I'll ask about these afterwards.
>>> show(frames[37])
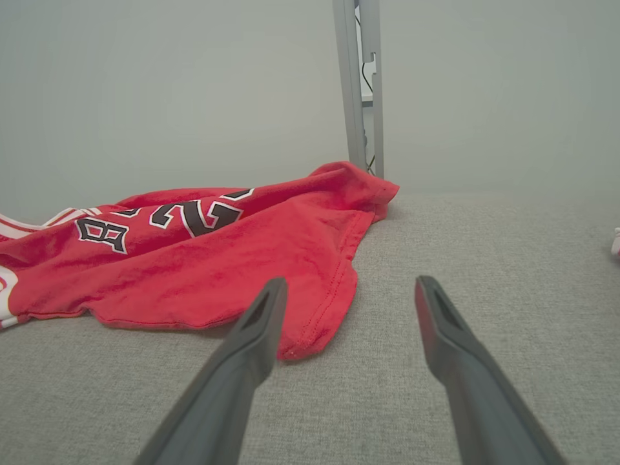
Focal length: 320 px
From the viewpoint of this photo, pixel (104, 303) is 24.7 centimetres away.
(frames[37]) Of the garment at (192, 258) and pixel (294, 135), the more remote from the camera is pixel (294, 135).
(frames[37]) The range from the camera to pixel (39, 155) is 78.0 centimetres.
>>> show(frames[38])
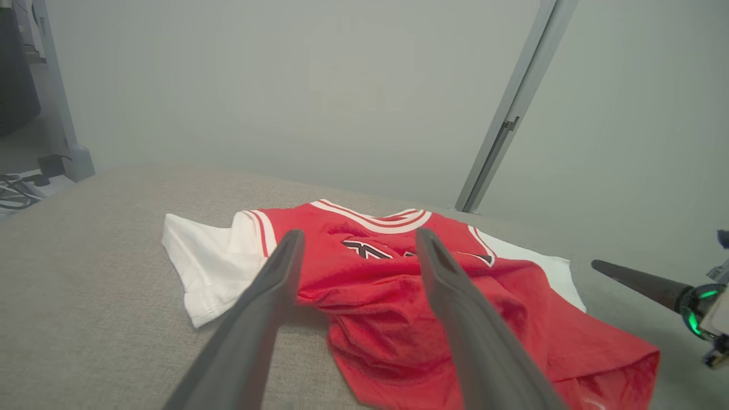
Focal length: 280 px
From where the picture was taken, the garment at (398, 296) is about 17.1 centimetres away.
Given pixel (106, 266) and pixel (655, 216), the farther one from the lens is pixel (655, 216).
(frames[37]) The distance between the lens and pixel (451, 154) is 61.6 centimetres.
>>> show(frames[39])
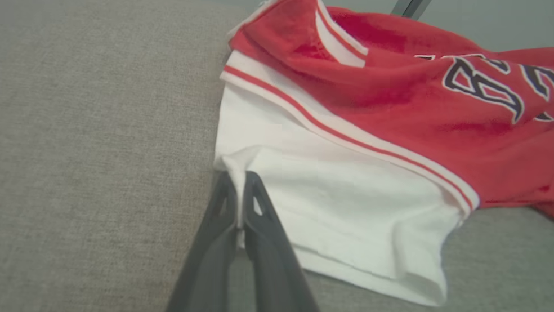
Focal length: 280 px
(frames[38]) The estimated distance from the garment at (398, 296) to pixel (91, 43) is 77.0 centimetres.
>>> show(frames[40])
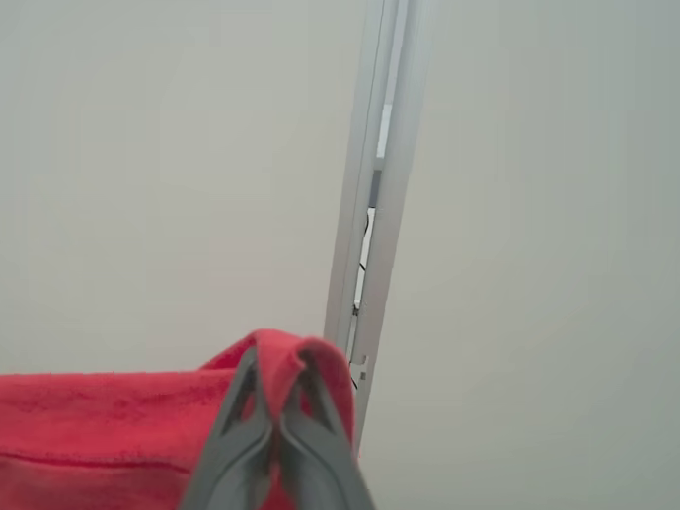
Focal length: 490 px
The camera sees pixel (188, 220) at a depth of 64.4 centimetres.
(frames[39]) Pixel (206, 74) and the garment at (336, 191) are 11.3 centimetres apart.
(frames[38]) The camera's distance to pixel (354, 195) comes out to 43.0 centimetres.
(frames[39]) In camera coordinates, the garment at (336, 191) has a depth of 13.5 centimetres.
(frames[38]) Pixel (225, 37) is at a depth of 54.9 centimetres.
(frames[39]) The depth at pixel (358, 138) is 16.7 centimetres.
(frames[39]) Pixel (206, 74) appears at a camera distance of 18.2 centimetres.
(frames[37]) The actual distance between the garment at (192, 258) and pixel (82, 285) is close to 8.3 centimetres.
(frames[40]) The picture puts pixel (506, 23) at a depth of 57.6 centimetres.
